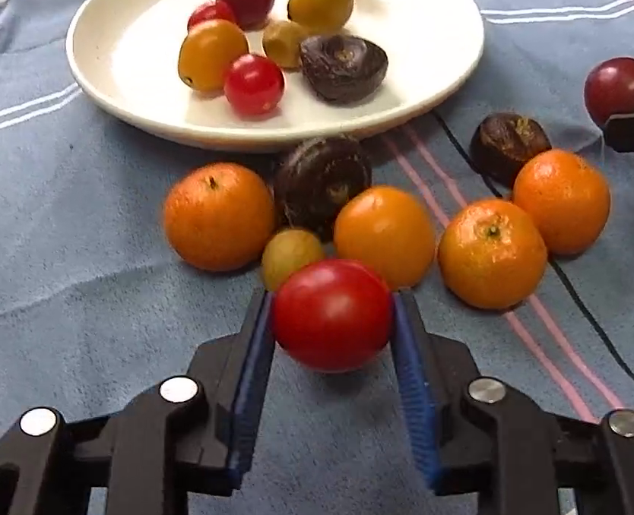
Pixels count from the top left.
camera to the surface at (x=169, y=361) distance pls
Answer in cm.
16.4 centimeters
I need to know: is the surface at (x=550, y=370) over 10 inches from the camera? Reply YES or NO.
NO
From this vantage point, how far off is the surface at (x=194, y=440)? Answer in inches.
2.9 inches
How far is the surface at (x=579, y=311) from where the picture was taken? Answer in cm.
17.6 centimeters
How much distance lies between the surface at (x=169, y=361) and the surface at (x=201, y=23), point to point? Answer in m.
0.170 meters
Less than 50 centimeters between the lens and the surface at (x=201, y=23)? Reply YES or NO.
YES
